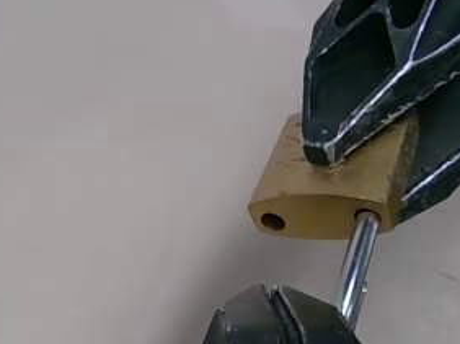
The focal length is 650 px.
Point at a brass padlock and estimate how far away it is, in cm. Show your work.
Pixel: (330, 176)
Edges: (260, 177), (403, 177)
Span in the image = 403 - 260 = 143 px
Real span: about 2.2 cm
Distance from the camera = focal length * real span / span in the image = 650 * 2.2 / 143 = 10.0 cm
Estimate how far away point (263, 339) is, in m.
0.078
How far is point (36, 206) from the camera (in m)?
0.322
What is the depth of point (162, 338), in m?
0.271
